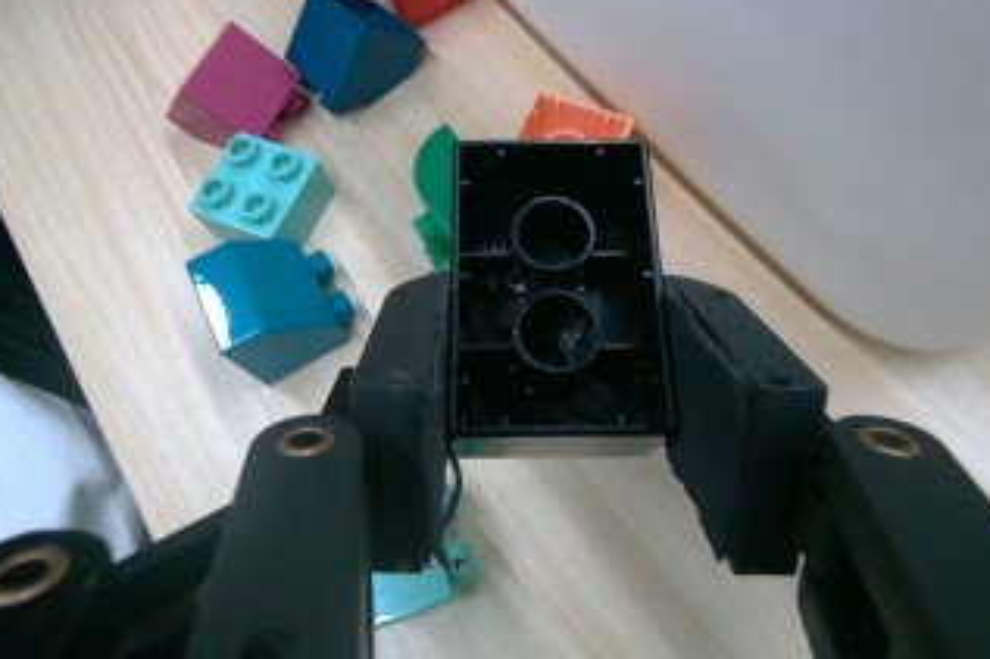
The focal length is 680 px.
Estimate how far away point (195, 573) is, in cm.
6.5
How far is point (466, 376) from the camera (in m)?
0.102
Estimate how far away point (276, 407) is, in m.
0.201
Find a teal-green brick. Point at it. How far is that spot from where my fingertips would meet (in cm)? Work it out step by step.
Where the fingertips would meet: at (548, 323), depth ≈ 11.2 cm
Teal-green brick: at (263, 195), depth ≈ 20.6 cm
Forward = object depth - fingertip depth = 20.6 - 11.2 = 9.4 cm
Right of the fingertips ≈ -7.9 cm
Down from the fingertips ≈ -3.3 cm
Total distance = √(forward² + right² + down²) = √(9.4² + (-7.9)² + (-3.3)²) = 12.7 cm
